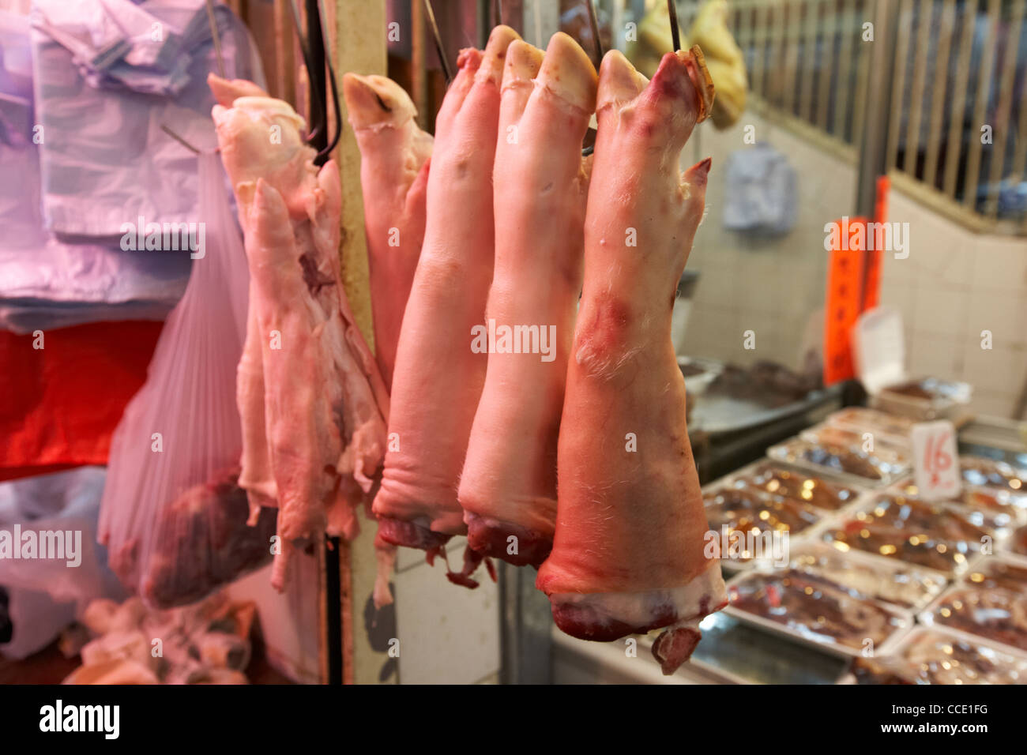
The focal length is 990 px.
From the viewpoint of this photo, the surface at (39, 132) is 78.5 cm away.
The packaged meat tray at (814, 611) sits 98.4 cm from the camera.
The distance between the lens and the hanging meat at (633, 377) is 54.0 cm.
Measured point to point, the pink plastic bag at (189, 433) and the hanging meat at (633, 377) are 42.3 cm apart.
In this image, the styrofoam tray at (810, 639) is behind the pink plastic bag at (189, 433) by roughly 13.1 cm.
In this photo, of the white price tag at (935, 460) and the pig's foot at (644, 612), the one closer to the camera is the pig's foot.
